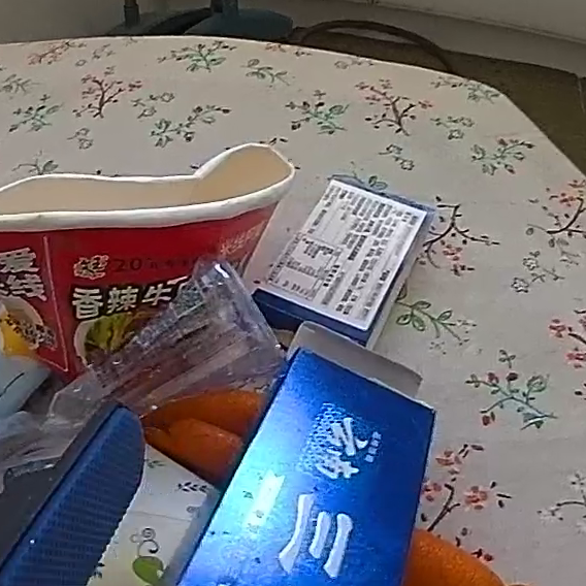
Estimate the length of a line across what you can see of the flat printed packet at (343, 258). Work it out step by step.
Real span ≈ 6.0 cm
Opposite edges: (290, 232), (400, 287)
Apparent span = √((400 - 290)² + (287 - 232)²) = 123 px
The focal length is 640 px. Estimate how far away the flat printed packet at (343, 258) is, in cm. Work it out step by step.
Depth = focal length × real span / apparent span = 640 × 6.0 / 123 = 31.2 cm
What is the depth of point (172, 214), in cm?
20.1
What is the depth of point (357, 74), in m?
0.442
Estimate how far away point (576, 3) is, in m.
0.903
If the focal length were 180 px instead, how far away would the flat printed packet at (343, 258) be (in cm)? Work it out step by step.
Depth = focal length × real span / apparent span = 180 × 6.0 / 123 = 8.8 cm
